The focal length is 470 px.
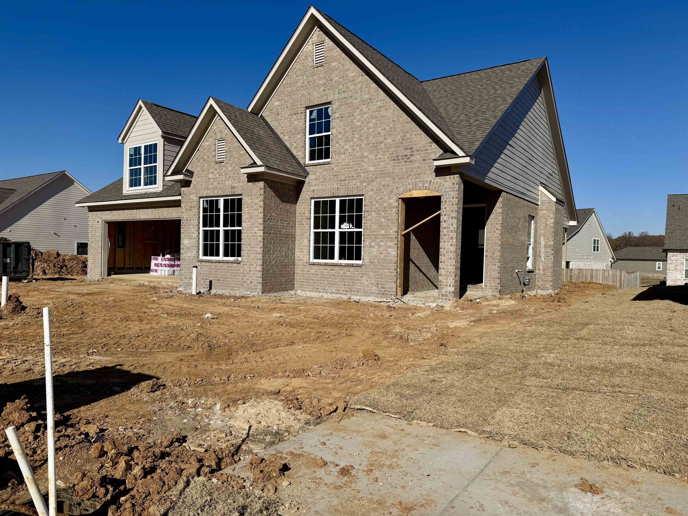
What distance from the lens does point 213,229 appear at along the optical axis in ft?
54.6

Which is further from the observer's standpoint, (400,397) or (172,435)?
(400,397)

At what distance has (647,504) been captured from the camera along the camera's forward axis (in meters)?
3.23

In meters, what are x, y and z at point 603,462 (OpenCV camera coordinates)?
(2.15, 1.70, 3.87)

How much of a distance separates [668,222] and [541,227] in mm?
24972

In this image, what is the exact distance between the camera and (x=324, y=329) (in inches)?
404

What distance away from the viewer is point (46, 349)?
9.86 feet

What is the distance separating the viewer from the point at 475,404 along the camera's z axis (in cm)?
529

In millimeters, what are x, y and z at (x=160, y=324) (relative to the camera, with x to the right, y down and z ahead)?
(-4129, 1503, 10539)

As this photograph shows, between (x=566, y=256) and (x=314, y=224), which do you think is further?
(x=566, y=256)

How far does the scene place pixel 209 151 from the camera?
16375 mm

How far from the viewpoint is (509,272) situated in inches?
670

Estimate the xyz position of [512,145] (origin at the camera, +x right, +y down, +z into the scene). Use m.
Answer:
(6.05, -4.05, 16.78)

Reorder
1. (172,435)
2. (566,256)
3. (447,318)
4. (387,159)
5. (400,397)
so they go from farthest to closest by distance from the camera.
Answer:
(566,256) → (387,159) → (447,318) → (400,397) → (172,435)

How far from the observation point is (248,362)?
7.39 metres

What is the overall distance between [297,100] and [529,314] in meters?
10.4

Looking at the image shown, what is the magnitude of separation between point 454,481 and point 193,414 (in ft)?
9.68

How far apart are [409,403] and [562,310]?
375 inches

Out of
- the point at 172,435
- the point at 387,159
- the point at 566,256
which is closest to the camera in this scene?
the point at 172,435

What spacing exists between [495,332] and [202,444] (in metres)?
6.96

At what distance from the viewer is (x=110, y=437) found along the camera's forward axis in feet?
14.6

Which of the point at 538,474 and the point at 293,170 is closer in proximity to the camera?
the point at 538,474

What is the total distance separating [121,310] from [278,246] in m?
5.20
